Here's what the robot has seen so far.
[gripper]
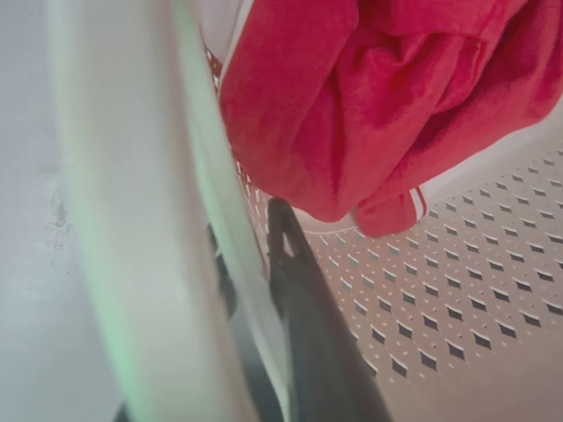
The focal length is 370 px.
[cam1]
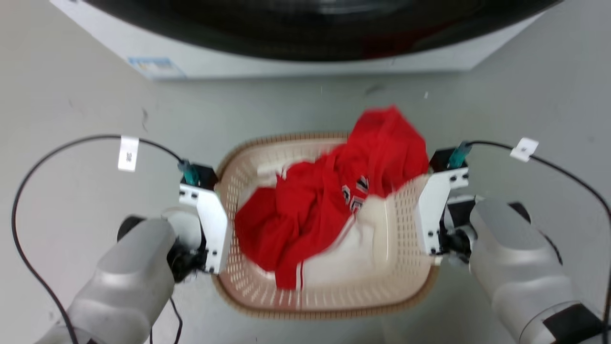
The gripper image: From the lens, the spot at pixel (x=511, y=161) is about 28.7 cm away.
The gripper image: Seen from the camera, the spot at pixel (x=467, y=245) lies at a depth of 26.4 cm.
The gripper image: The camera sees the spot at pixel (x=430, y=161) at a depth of 22.0 cm.
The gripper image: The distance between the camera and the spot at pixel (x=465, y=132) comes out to 21.0 cm.
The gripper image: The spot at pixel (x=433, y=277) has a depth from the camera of 24.3 cm.
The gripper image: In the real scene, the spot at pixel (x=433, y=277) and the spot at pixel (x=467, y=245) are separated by 4.3 cm, point to point.
